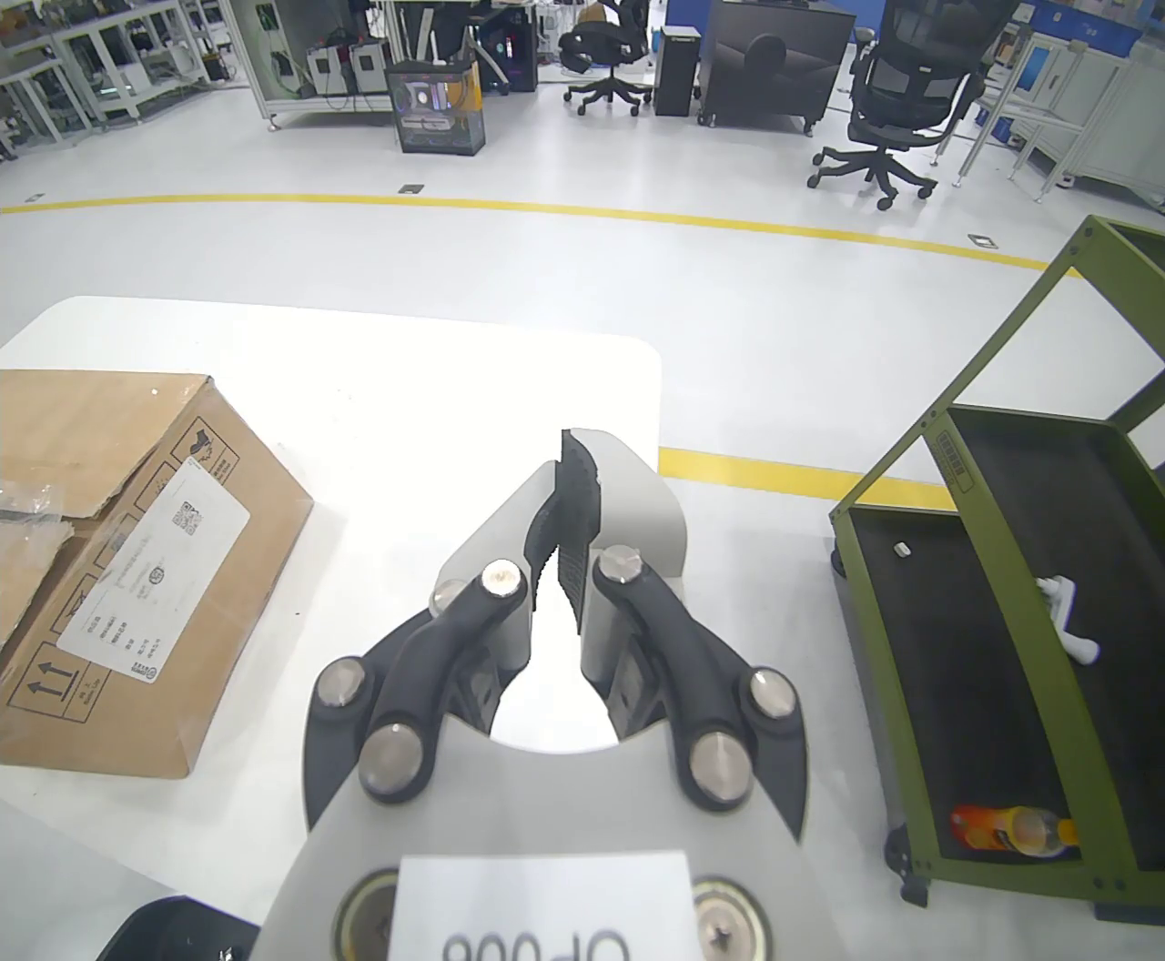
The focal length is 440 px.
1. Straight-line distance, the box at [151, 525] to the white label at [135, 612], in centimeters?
~5.0 centimeters
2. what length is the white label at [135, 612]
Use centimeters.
~11.9 centimeters
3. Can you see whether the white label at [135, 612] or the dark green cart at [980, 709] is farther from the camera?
the dark green cart
